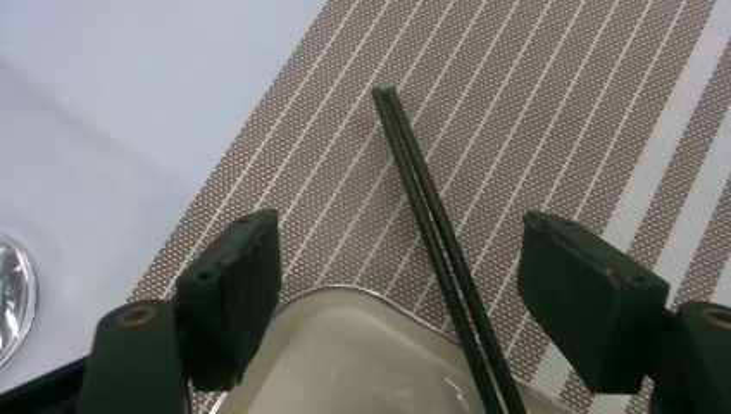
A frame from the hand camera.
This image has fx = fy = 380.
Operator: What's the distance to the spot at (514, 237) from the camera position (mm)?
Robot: around 150 mm
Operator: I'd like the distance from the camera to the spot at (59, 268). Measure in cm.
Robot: around 15.5 cm
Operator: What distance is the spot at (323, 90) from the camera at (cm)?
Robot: around 16.4 cm
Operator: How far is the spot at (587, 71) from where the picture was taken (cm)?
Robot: around 16.1 cm
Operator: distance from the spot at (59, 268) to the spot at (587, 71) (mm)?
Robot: around 239 mm
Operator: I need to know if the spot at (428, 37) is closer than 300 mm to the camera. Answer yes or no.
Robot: yes
